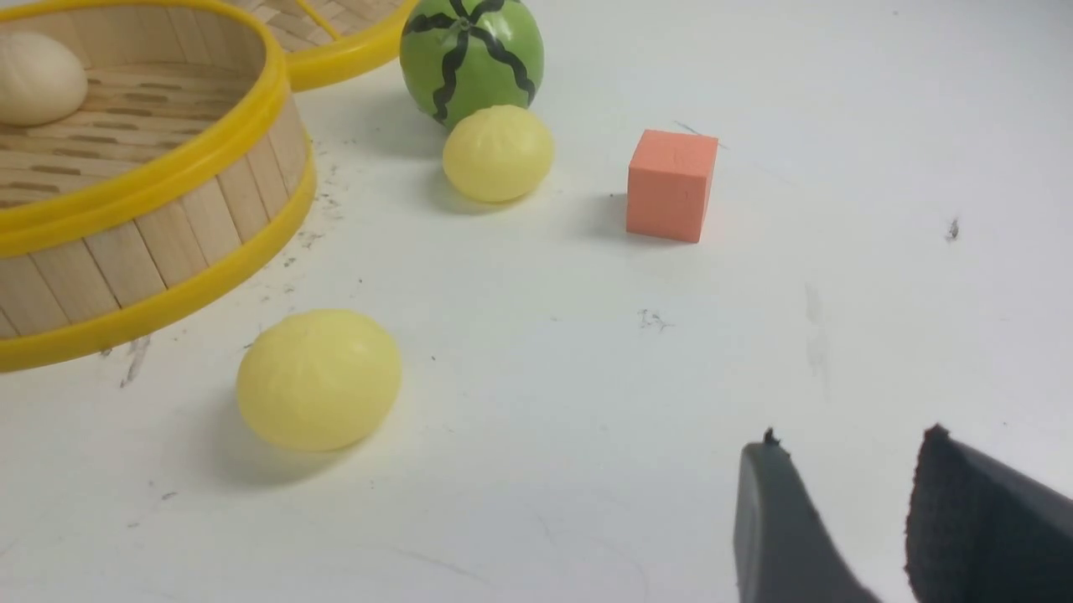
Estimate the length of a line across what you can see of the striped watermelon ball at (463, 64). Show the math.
True size: about 7.1 cm
Edges: (401, 64), (542, 64)
Size in the image = 542 - 401 = 141 px
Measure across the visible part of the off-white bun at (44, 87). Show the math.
True size: about 4.4 cm
Edges: (44, 35), (44, 123)
Size in the image = 123 - 35 = 88 px
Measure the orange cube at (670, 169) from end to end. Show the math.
True size: about 4.6 cm
Edges: (659, 236), (677, 133)
Size in the image = sqrt((677 - 659)^2 + (236 - 133)^2) = 105 px
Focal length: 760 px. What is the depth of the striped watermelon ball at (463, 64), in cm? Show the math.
Depth = focal length * true size / size in the image = 760 * 7.1 / 141 = 38.3 cm
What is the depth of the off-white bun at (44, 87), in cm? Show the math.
Depth = focal length * true size / size in the image = 760 * 4.4 / 88 = 38.0 cm
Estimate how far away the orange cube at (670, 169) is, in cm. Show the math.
Depth = focal length * true size / size in the image = 760 * 4.6 / 105 = 33.3 cm
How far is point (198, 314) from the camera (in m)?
0.32
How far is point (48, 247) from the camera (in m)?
0.28
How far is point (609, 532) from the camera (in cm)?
24.1
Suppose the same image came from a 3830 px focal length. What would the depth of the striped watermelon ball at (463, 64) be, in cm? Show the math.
Depth = focal length * true size / size in the image = 3830 * 7.1 / 141 = 192.9 cm
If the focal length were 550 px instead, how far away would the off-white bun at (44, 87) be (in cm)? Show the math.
Depth = focal length * true size / size in the image = 550 * 4.4 / 88 = 27.5 cm
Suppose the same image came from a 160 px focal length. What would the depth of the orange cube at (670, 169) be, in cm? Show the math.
Depth = focal length * true size / size in the image = 160 * 4.6 / 105 = 7.0 cm
